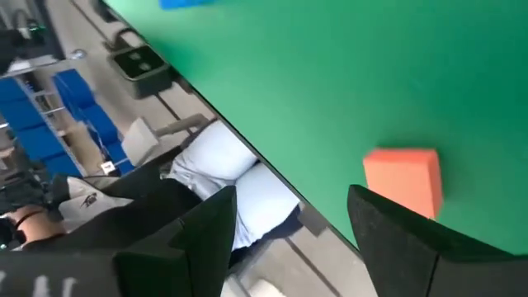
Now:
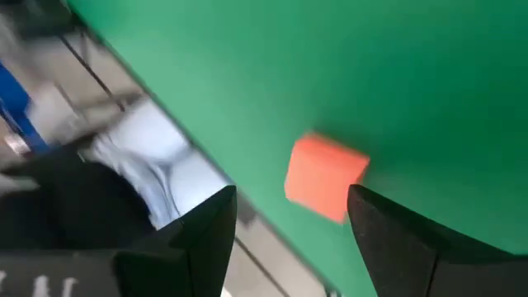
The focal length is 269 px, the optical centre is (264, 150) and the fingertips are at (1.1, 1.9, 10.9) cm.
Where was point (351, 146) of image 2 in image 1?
[417, 146]
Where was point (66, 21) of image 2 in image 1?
[166, 76]
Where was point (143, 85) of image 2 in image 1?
[220, 116]
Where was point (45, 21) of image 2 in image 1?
[150, 74]
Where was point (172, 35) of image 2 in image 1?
[248, 75]
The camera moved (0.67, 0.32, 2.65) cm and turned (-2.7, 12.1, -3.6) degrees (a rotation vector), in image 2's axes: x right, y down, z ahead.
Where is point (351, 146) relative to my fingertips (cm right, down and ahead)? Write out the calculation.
Match in image 1: (417, 146)
Lens distortion: small
Corrected for the turn = (417, 146) rotated by (2.7, -12.1, 3.6) degrees = (349, 141)
Disparity in y = 141 - 146 = -5 px, too small to triangulate
Depth ≈ 12.4 cm
Right of the camera = (x - centre x) · depth / focal length = (351 - 264) · 12.4 / 269 = 4.0 cm
Down from the camera = (y - centre y) · depth / focal length = (146 - 150) · 12.4 / 269 = -0.2 cm
From the fingertips = (right, down, depth) - fingertips = (4.0, -0.2, 12.4) - (1.1, 1.9, 10.9) = (2.9, -2.1, 1.5) cm
Would closing now pinch that exact spot? no
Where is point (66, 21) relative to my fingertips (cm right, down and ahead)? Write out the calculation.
Match in image 1: (166, 76)
Lens distortion: small, but the parallax is too slight for a reliable depth
Depth ≈ 21.5 cm
Right of the camera ≈ -16.1 cm
Down from the camera ≈ -10.4 cm
From the fingertips = (right, down, depth) - fingertips = (-16.1, -10.4, 21.5) - (1.1, 1.9, 10.9) = (-17.2, -12.3, 10.6) cm
Would closing now pinch that exact spot? no
